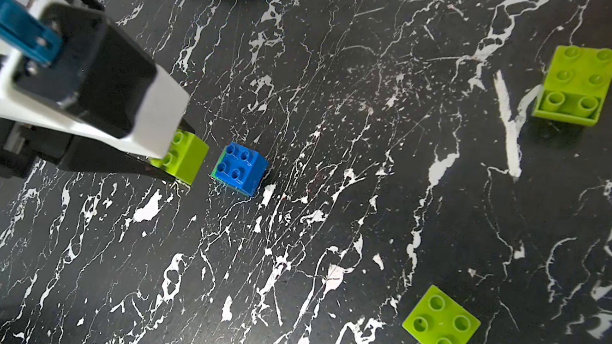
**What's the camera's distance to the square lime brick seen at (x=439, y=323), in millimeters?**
That's 188 millimeters.

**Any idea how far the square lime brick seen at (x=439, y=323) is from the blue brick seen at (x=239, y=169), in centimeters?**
~18.6 centimeters

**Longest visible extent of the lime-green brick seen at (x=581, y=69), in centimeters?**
It's 4.9 centimeters long.

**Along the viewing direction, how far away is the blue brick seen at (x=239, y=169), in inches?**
Somewhere near 10.8 inches.

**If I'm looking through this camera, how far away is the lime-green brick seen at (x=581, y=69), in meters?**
Roughly 0.197 meters.

